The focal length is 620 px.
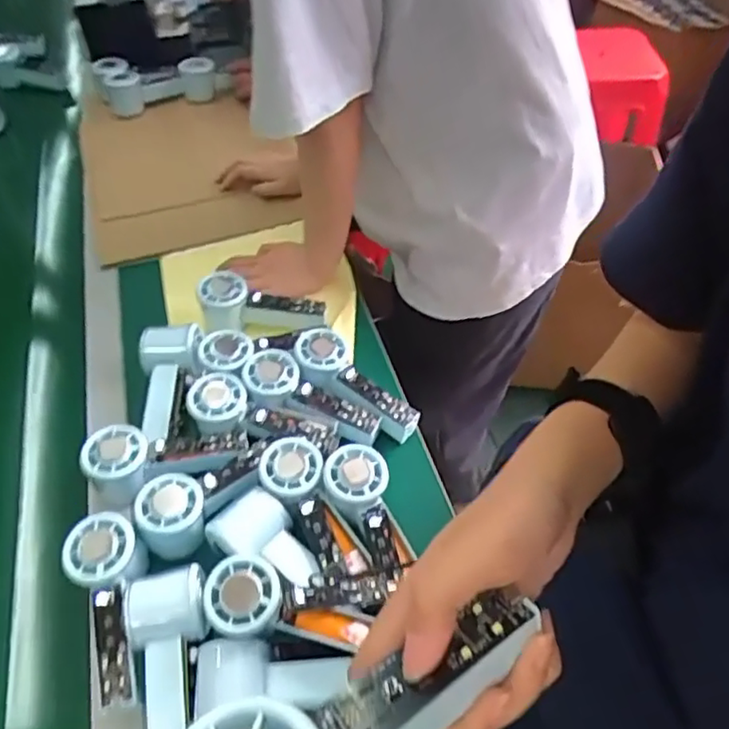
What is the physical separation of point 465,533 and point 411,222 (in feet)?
1.882

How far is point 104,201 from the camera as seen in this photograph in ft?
4.481

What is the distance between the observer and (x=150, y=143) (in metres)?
1.179

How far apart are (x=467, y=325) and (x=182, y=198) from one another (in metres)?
0.856

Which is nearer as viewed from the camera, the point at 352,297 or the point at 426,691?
the point at 426,691

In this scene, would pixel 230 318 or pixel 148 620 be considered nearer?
pixel 148 620

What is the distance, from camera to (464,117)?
1.998ft

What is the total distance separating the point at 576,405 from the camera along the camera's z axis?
0.309 metres

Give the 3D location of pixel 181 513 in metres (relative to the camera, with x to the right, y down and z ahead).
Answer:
(-0.159, 0.129, 0.537)

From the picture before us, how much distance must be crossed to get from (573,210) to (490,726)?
2.137 feet

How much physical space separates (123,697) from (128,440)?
21.6 cm

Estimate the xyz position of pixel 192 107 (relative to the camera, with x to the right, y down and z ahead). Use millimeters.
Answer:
(-293, -438, 1055)

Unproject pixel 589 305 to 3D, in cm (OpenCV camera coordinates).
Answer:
(48.5, -12.8, 133.8)

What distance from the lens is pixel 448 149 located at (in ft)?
2.065

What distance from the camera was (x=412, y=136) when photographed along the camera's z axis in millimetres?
598

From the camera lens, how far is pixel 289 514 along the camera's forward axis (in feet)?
1.806

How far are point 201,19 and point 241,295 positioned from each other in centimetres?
90.3

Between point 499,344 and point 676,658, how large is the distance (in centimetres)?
64.1

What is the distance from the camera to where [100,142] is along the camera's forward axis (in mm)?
1185

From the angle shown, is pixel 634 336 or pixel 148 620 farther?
pixel 148 620

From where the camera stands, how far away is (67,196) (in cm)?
99.5

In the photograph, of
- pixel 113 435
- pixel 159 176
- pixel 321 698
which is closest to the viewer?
pixel 321 698

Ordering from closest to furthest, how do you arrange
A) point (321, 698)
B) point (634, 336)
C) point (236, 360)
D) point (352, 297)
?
point (634, 336), point (321, 698), point (236, 360), point (352, 297)
